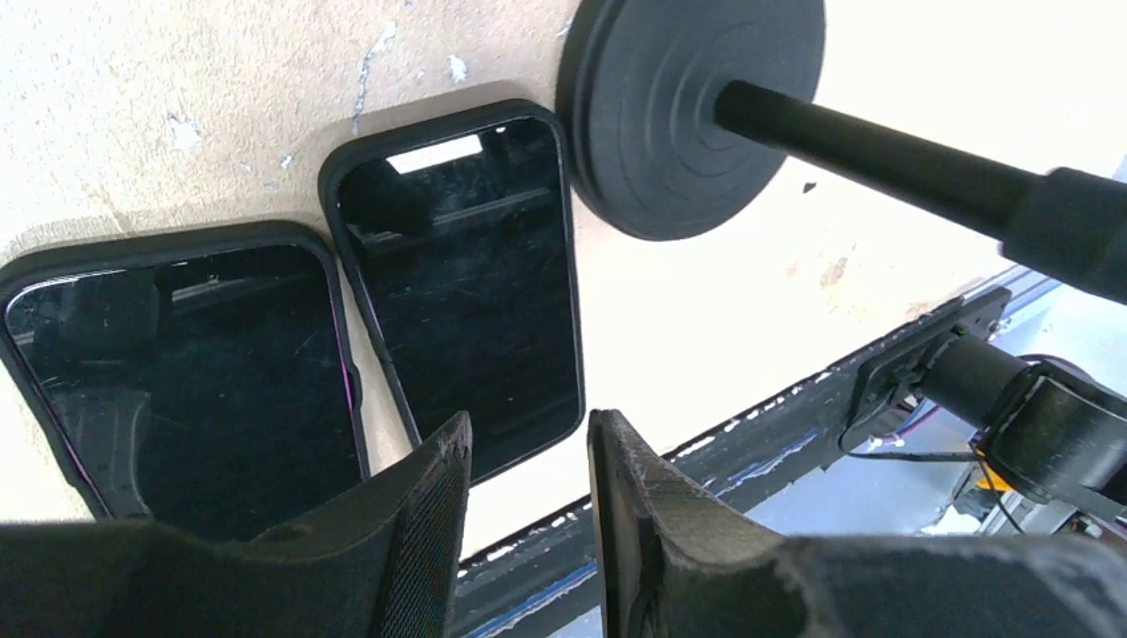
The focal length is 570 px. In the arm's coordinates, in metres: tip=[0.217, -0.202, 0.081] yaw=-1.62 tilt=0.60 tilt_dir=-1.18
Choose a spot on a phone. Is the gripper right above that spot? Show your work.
Phone: at (459, 279)
Spot straight below the gripper: (450, 310)
Gap right in the image ≈ 0.003 m
Gap up in the image ≈ 0.011 m
Image right, in the arm's axes = (cos(yaw), sin(yaw)) = (cos(-1.62), sin(-1.62)) = (-0.049, -0.999)
Image up, in the arm's axes = (-sin(yaw), cos(yaw)) = (0.999, -0.049)
Move = gap right · image right + gap up · image up = 0.003 · (-0.049, -0.999) + 0.011 · (0.999, -0.049) = (0.011, -0.004) m
Goal = tip + move = (0.217, -0.202) + (0.011, -0.004) = (0.228, -0.206) m
Distance to move = √(0.011² + (-0.004)²) = 0.012 m
Lined up (within 0.02 m)? 0.012 < 0.02, so yes
